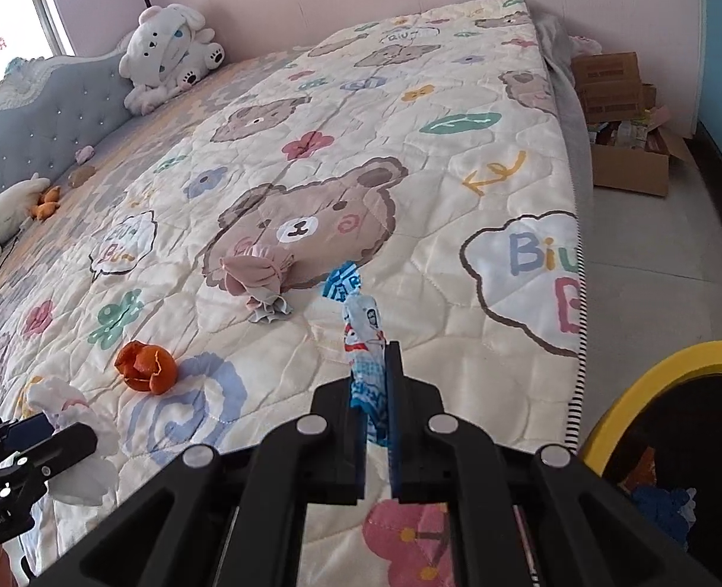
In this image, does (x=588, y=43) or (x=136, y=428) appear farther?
(x=588, y=43)

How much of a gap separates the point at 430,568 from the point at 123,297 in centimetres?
43.3

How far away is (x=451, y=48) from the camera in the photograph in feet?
2.381

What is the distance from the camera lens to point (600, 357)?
2.337ft

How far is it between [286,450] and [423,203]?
0.296 m

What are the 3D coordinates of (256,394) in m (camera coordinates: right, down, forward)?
(-0.072, 0.071, 0.240)

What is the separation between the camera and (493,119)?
16.14 inches

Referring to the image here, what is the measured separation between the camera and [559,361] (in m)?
0.202

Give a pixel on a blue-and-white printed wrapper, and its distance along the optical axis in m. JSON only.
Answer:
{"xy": [365, 344], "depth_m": 0.120}

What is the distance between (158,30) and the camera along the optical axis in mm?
1363

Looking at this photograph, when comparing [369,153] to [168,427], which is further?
[369,153]

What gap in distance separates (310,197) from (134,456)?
12.34 inches

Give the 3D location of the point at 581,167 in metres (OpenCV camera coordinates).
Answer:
(0.270, -0.149, 0.366)

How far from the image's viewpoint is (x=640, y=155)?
0.920 meters

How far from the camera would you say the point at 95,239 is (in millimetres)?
538

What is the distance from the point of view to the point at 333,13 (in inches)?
52.37

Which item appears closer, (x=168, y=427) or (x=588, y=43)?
(x=168, y=427)

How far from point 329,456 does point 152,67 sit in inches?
87.84
